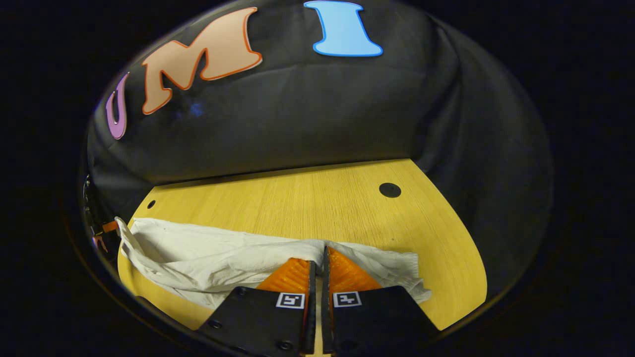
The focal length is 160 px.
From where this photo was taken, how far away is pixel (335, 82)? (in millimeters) 284 mm
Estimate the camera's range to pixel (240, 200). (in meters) 0.384 m
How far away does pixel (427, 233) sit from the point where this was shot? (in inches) 9.7 in
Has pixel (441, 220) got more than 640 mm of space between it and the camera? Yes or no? no
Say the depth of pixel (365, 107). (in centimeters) 32.8 cm
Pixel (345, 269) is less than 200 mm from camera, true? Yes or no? yes
